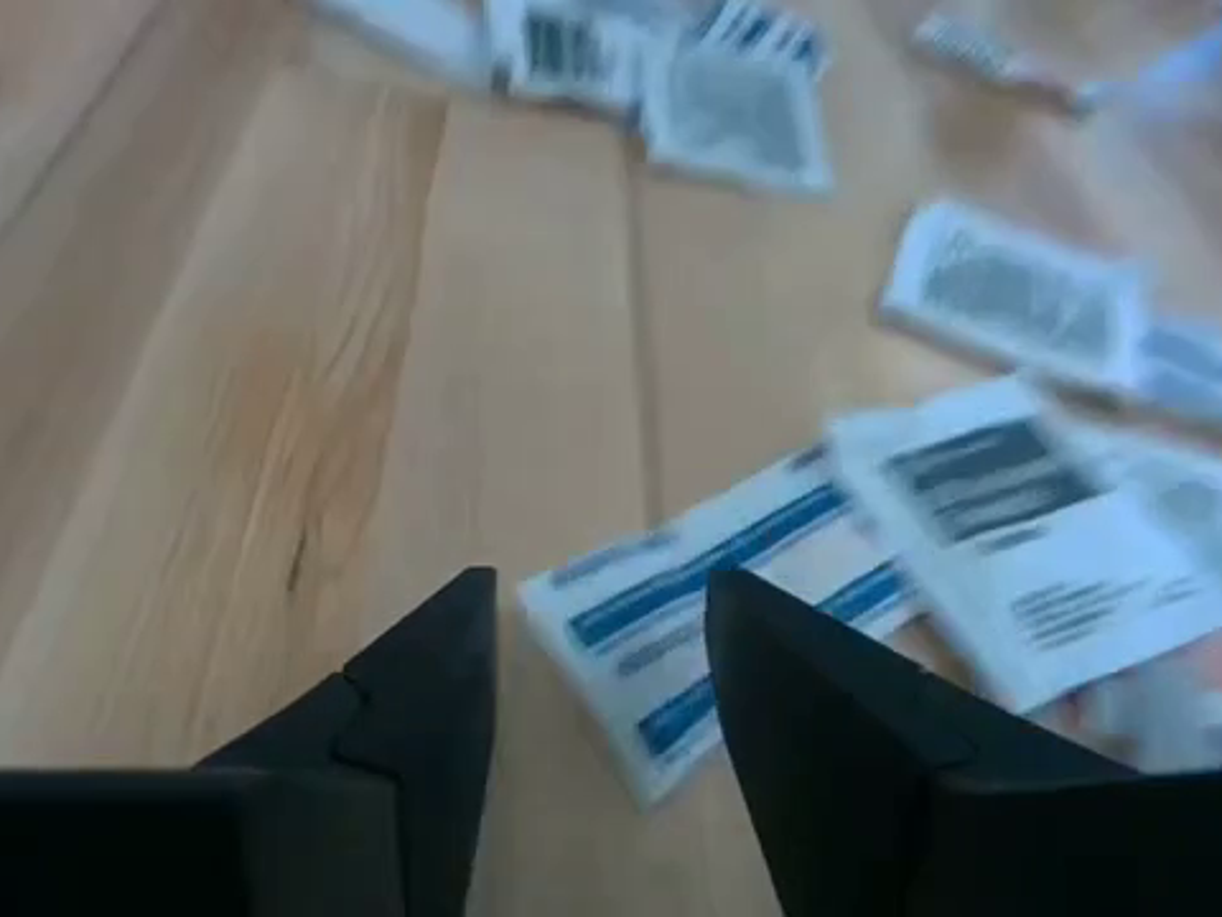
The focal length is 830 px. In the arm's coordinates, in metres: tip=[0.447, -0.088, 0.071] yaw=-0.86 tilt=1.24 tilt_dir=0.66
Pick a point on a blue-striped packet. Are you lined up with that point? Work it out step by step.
Blue-striped packet: pixel (609, 607)
Going straight down, the gripper lands at: (596, 651)
Offset right in the image ~ 0.002 m
Offset up in the image ~ 0.007 m
Image right, in the arm's axes = (cos(yaw), sin(yaw)) = (cos(-0.86), sin(-0.86)) = (0.652, -0.758)
Image up, in the arm's axes = (-sin(yaw), cos(yaw)) = (0.758, 0.652)
Move = offset right * image right + offset up * image up = 0.002 * (0.652, -0.758) + 0.007 * (0.758, 0.652) = (0.007, 0.003) m
Goal = tip + move = (0.447, -0.088) + (0.007, 0.003) = (0.454, -0.085) m
Length of the move = sqrt(0.007**2 + 0.003**2) = 0.008 m
Lined up (within 0.02 m)? 0.008 < 0.02, so yes
